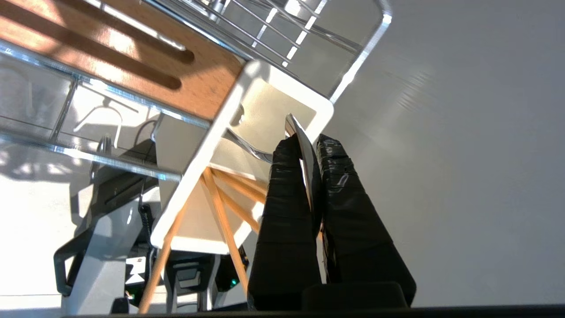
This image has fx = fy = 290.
| farther of the cup at [282, 101] and the surface at [227, 232] | surface at [227, 232] |
| farther of the surface at [280, 83] and the surface at [101, 49] | surface at [280, 83] |
| farther of the surface at [204, 68] and the surface at [64, 225] | surface at [64, 225] |
